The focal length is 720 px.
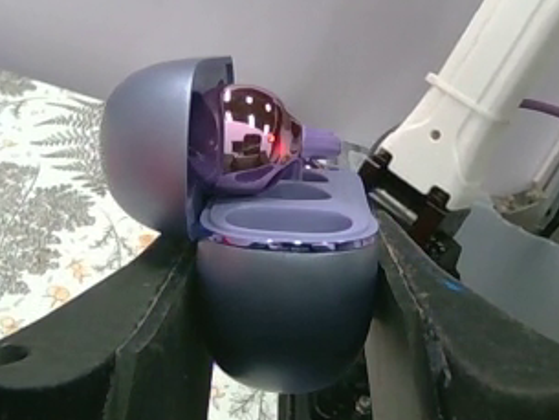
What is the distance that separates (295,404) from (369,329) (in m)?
0.386

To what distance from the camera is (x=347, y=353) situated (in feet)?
0.359

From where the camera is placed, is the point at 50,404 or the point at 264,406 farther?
the point at 264,406

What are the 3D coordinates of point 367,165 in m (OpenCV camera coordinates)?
(0.059, -0.030, 0.478)

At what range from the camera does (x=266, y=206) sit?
0.363ft

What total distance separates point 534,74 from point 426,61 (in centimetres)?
30.6

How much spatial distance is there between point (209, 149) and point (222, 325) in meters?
0.026

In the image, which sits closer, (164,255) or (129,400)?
(129,400)

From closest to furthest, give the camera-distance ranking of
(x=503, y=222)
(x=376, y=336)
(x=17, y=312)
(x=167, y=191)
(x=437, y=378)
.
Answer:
(x=437, y=378), (x=167, y=191), (x=376, y=336), (x=17, y=312), (x=503, y=222)

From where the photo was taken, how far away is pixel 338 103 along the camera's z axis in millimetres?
776

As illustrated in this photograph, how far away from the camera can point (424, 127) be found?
0.463 metres

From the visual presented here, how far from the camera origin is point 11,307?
48.1 centimetres

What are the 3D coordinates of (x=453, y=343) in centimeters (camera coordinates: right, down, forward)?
(1.9, 1.4, 8.0)

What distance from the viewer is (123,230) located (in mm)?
580

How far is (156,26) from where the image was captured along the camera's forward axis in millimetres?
727

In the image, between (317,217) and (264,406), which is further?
(264,406)

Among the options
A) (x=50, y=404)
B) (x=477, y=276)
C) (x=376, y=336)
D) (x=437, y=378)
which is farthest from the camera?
(x=477, y=276)

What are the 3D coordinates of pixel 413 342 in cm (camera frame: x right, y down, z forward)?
(1.6, 1.5, 8.6)

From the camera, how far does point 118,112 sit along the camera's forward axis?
0.103 metres

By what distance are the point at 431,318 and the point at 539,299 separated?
0.659 metres

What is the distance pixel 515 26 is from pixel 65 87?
50.4 centimetres

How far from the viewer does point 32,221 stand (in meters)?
0.553
